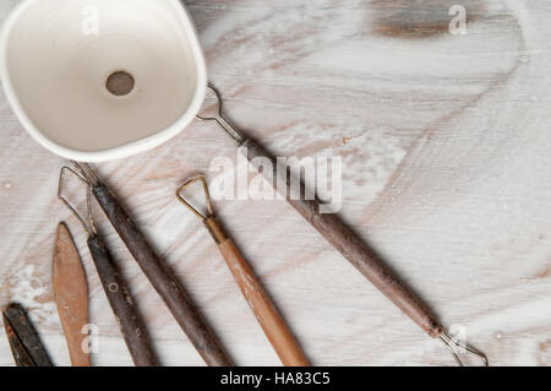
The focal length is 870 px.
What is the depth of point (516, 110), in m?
0.45
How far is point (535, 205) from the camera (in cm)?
45.3
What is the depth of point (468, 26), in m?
0.45
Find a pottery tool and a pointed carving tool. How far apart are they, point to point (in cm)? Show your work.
Pottery tool: pixel (342, 237), depth: about 44.3 cm
Pointed carving tool: pixel (71, 296), depth: about 45.4 cm
Gap across the image: about 14.4 cm
Depth gap = 45.4 - 44.3 = 1.1 cm
Distance = sqrt(gap across the image^2 + depth gap^2) = sqrt(14.4^2 + 1.1^2) = 14.4 cm
